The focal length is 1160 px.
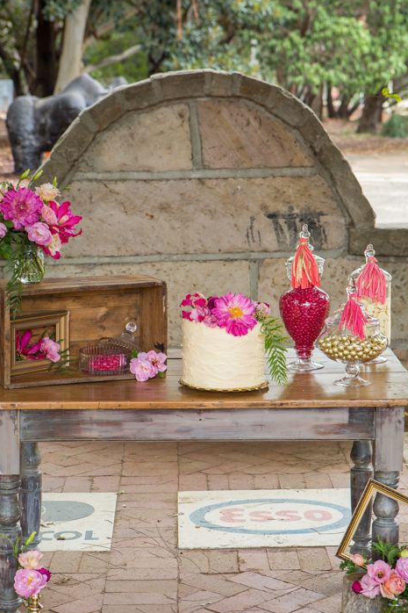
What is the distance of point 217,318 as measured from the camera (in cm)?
388

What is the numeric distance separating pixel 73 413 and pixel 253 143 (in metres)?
3.41

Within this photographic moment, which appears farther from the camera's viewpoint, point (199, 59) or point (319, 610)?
point (199, 59)

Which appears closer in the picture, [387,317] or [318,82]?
[387,317]

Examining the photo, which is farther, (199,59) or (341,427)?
(199,59)

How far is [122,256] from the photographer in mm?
6990

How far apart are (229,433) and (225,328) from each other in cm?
35

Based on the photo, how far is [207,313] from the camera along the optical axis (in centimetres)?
392

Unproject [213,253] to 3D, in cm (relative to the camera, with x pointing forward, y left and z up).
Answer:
(703, -6, 32)

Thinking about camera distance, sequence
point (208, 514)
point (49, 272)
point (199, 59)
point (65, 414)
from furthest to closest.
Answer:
point (199, 59) → point (49, 272) → point (208, 514) → point (65, 414)

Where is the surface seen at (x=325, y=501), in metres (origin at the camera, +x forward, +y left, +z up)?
(5.72, -0.60, -0.97)

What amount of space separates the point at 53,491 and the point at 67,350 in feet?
6.35

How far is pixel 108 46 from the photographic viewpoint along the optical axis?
3176 centimetres

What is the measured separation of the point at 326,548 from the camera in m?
5.07

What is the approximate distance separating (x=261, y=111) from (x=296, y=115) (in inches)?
8.2

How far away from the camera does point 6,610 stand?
158 inches

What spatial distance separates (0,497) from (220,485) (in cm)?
226

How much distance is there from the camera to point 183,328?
3999 mm

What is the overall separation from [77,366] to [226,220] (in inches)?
116

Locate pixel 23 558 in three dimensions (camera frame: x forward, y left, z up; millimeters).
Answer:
(3884, 608, -848)

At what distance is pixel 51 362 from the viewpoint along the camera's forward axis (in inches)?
162

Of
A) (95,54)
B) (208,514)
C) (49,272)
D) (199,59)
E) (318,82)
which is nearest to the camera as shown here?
(208,514)

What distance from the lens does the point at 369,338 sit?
4.02 m
